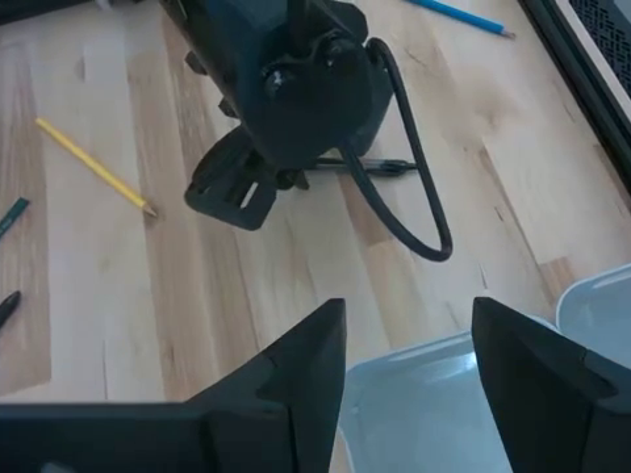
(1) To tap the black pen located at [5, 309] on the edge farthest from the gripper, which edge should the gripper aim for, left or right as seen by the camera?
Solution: left
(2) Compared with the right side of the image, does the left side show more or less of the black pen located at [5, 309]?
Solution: more
